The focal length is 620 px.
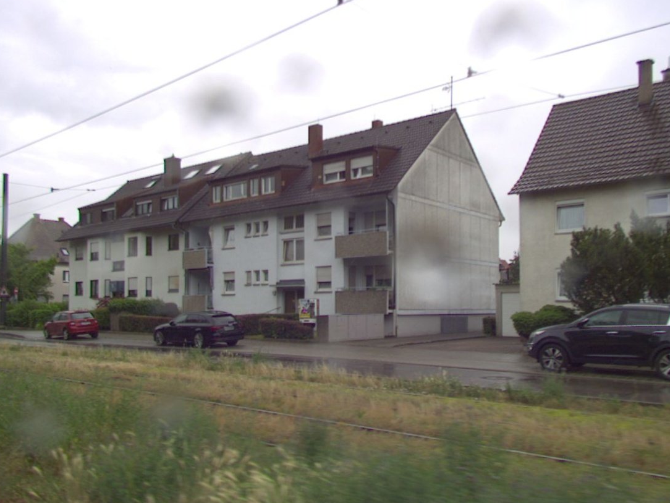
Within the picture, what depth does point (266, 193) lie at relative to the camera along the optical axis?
3731 cm

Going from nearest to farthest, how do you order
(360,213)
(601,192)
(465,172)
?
(601,192)
(360,213)
(465,172)

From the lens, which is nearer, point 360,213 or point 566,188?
point 566,188

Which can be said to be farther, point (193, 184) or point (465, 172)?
point (193, 184)

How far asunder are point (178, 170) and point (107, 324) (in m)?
14.1

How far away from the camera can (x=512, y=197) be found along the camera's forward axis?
25.5 meters

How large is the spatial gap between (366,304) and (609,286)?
46.6 ft

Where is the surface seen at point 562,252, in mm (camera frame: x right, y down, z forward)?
(8998, 37, 24508)

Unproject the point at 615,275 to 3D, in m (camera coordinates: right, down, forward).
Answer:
(7.79, 0.65, 17.20)

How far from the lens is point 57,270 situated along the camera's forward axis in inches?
2919

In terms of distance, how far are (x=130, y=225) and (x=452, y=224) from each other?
23.9 m

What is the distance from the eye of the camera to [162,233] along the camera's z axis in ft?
138

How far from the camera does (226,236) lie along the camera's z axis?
3833 centimetres

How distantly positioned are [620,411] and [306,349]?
18098 mm

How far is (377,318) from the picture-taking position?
96.6 ft

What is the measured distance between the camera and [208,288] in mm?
40753

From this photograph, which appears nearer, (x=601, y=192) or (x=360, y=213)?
(x=601, y=192)

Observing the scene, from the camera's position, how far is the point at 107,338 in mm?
36610

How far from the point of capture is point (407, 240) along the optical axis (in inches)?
1193

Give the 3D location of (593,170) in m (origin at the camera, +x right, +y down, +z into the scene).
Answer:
(10.19, -3.09, 24.63)

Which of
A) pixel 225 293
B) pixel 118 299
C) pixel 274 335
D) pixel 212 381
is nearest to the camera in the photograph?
pixel 212 381

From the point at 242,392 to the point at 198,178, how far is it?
38.0 m

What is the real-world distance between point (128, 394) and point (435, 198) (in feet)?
78.3
